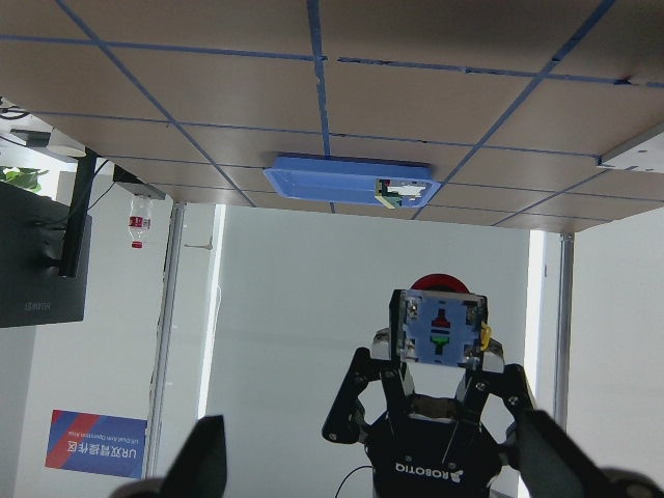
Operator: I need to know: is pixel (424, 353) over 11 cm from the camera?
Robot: Yes.
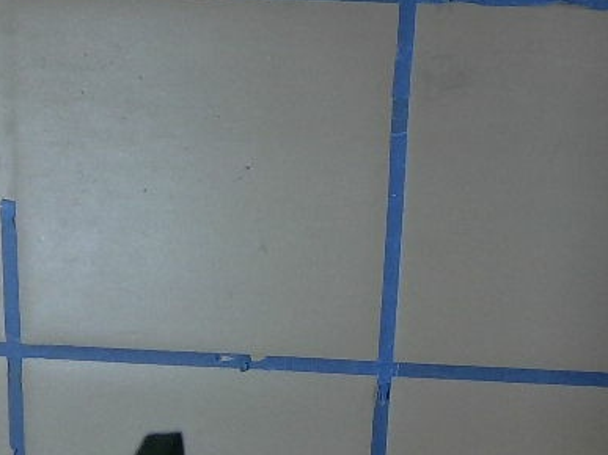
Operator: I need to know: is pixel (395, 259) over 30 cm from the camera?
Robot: Yes.
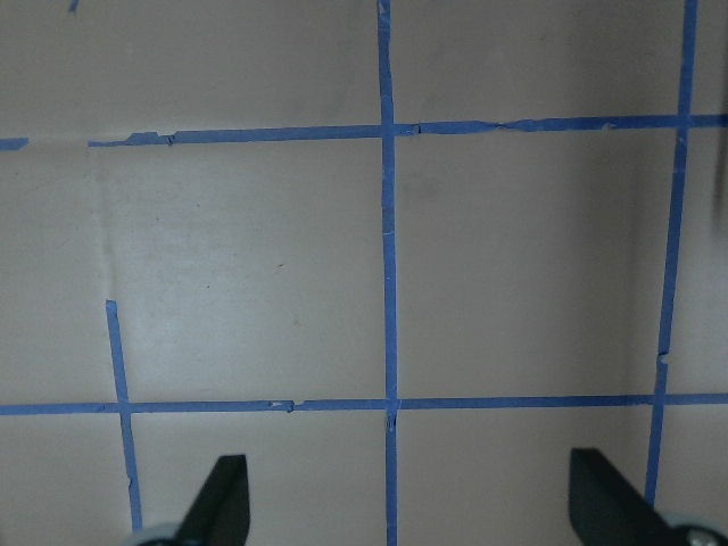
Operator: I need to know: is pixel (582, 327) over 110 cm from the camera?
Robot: No.
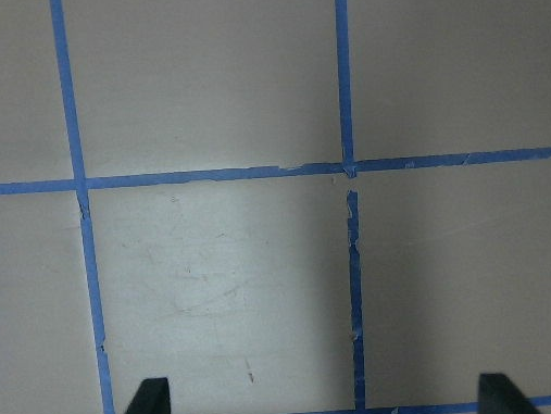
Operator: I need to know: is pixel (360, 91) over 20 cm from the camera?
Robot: Yes.
